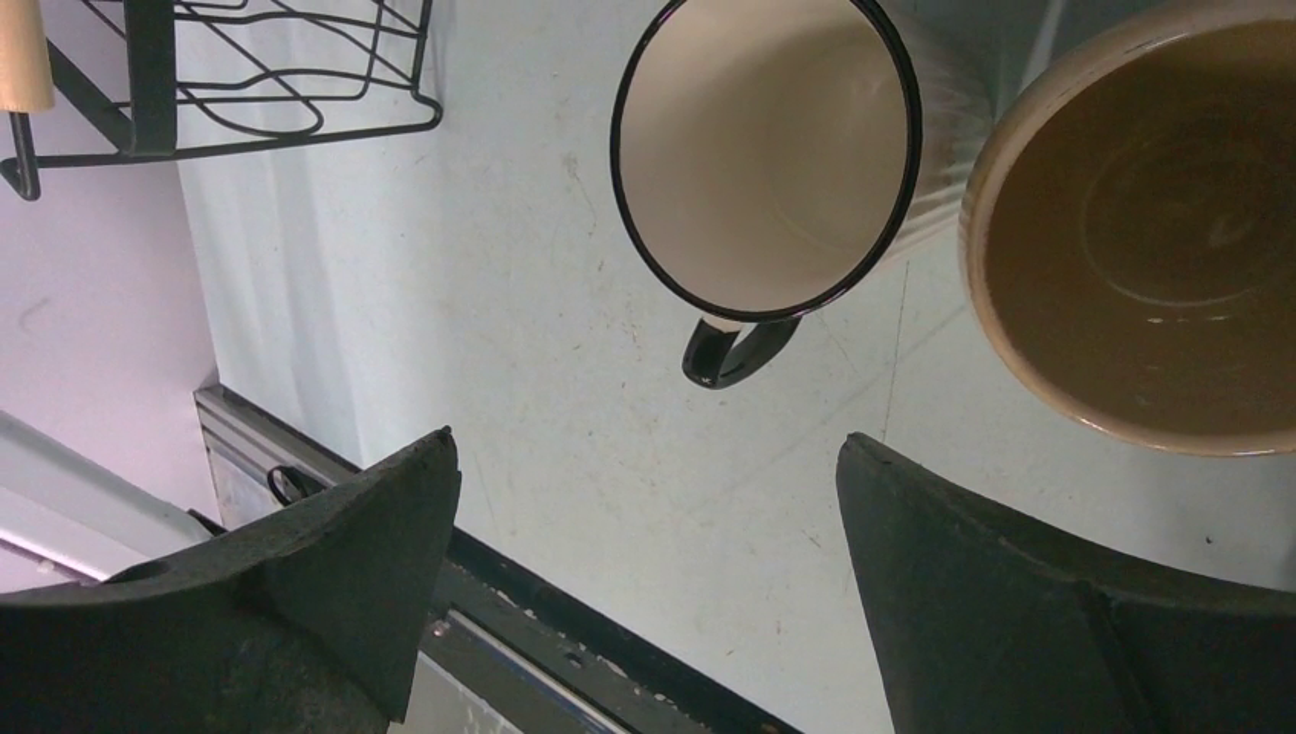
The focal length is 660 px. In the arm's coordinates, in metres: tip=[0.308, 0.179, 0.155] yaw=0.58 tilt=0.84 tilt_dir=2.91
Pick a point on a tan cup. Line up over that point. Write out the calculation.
Tan cup: at (1131, 199)
Spot straight below the gripper: (873, 319)
Error right in the picture: about 0.076 m
Error up in the picture: about 0.051 m
Picture right, in the arm's axes = (cos(yaw), sin(yaw)) = (cos(0.58), sin(0.58)) = (0.836, 0.548)
Picture up, in the arm's axes = (-sin(yaw), cos(yaw)) = (-0.548, 0.836)
Move = error right * picture right + error up * picture up = 0.076 * (0.836, 0.548) + 0.051 * (-0.548, 0.836) = (0.036, 0.084) m
Goal = tip + move = (0.308, 0.179) + (0.036, 0.084) = (0.344, 0.263) m
Distance to move = sqrt(0.036^2 + 0.084^2) = 0.091 m
Lined up already (within 0.02 m)? 0.091 >= 0.02, so no
